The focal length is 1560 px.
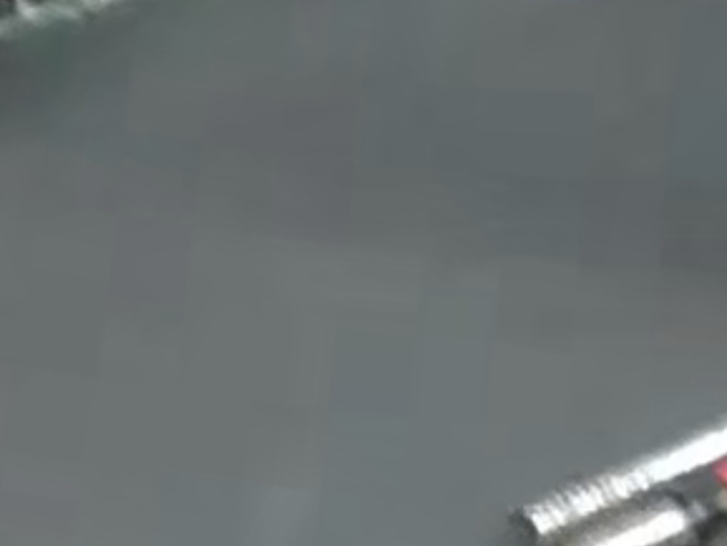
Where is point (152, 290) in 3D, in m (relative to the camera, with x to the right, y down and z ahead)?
(-0.118, 0.010, 0.865)

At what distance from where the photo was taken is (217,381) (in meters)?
0.86

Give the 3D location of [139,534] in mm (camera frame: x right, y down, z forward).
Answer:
(-121, 141, 831)

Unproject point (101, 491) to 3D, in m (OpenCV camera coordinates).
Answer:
(-0.141, 0.118, 0.829)

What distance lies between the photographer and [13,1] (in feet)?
3.40

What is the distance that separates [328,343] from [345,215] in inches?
3.23

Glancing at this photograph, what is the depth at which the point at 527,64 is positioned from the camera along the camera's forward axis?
104.7cm

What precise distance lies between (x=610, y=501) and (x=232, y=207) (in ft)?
0.91

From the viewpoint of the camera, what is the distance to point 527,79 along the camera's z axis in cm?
103.2

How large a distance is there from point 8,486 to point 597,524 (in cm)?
30.6

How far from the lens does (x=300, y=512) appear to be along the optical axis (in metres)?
0.86

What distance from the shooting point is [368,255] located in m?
0.91

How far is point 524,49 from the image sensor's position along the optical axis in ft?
3.48

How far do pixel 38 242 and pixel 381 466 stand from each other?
0.749 feet

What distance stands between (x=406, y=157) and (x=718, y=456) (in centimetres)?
27.4

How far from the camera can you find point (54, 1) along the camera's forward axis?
1.06m

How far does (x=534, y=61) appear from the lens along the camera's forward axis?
3.444ft
